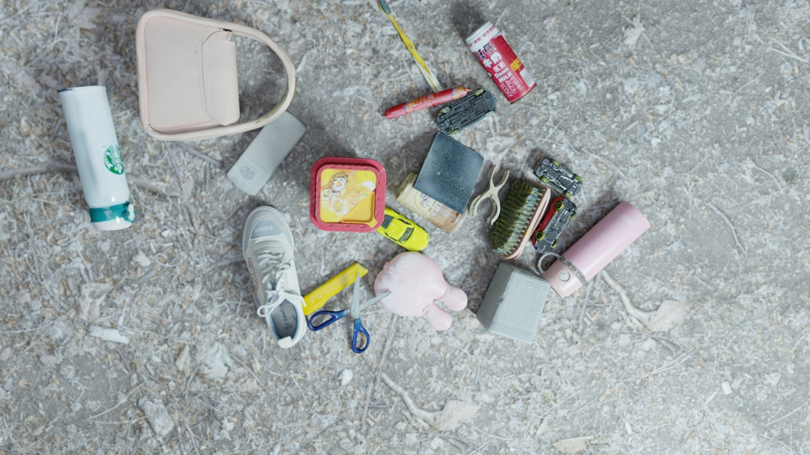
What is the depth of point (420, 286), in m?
0.99
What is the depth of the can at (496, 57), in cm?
94.9
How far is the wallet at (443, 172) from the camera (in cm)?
97.0
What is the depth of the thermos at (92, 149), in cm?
91.5
